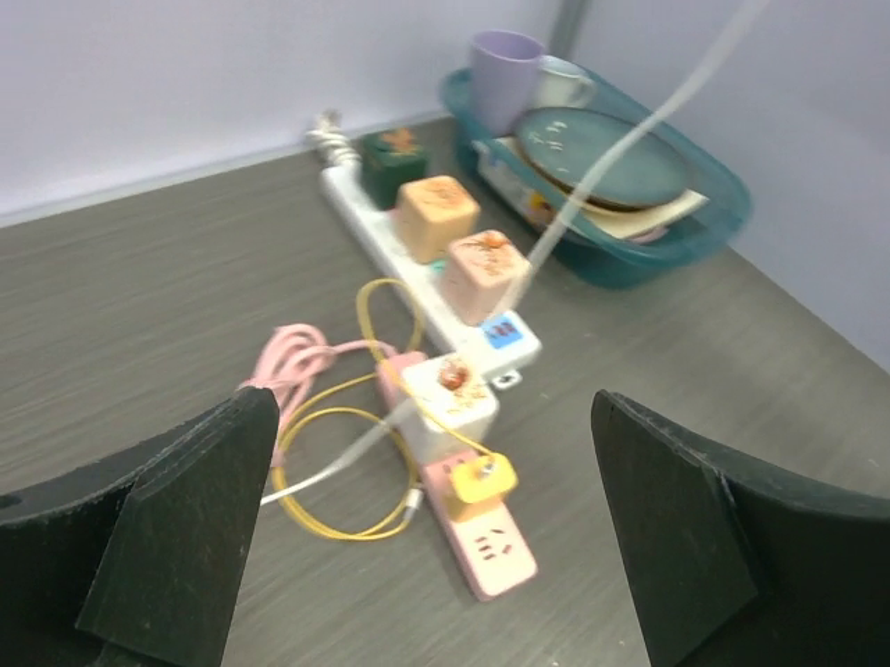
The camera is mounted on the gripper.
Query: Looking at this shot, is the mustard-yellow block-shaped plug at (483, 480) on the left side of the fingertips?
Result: no
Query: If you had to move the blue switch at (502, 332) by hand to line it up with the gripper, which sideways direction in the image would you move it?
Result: left
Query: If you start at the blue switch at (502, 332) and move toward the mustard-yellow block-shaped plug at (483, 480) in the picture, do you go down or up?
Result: down
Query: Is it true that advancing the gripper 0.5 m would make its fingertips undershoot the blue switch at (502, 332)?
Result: no
